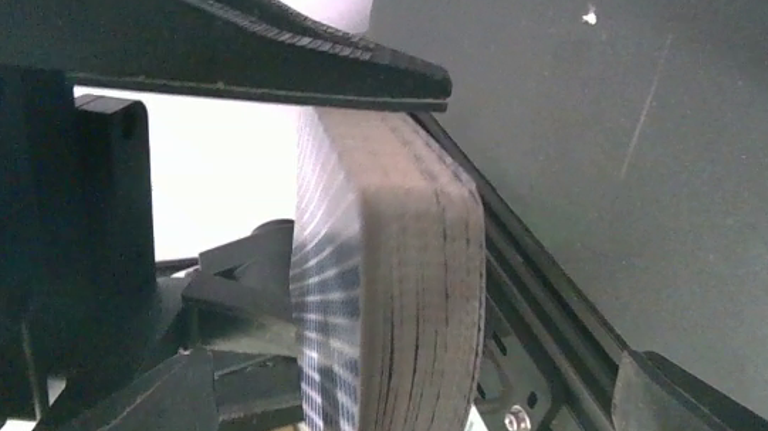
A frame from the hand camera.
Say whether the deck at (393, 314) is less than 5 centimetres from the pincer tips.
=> Yep.
